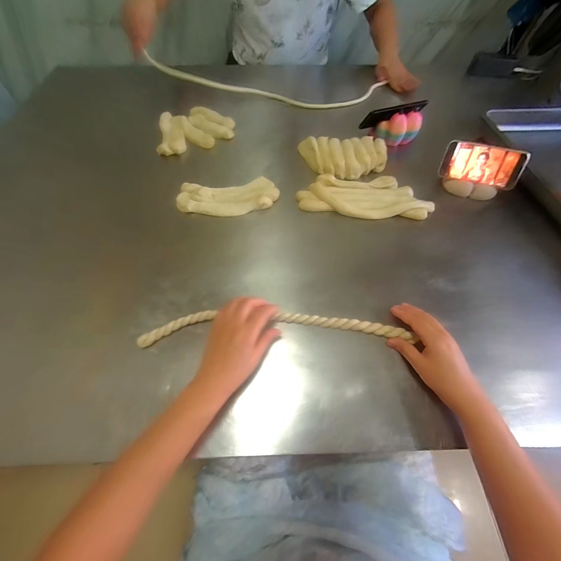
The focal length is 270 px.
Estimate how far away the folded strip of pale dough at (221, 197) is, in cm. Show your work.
Edges: (175, 202), (280, 194)
Physical size across the view: about 21.8 cm
Apparent size = sqrt((280 - 175)^2 + (202 - 194)^2) = 105 px
Distance = focal length * physical size / apparent size = 270 * 21.8 / 105 = 56.1 cm
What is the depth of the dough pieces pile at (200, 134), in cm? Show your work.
Edges: (161, 135), (234, 123)
Physical size across the view: about 19.6 cm
Apparent size = sqrt((234 - 161)^2 + (135 - 123)^2) = 74 px
Distance = focal length * physical size / apparent size = 270 * 19.6 / 74 = 71.5 cm
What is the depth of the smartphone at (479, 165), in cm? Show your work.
Edges: (443, 156), (523, 171)
Physical size across the view: about 17.2 cm
Apparent size = sqrt((523 - 443)^2 + (171 - 156)^2) = 81 px
Distance = focal length * physical size / apparent size = 270 * 17.2 / 81 = 57.3 cm
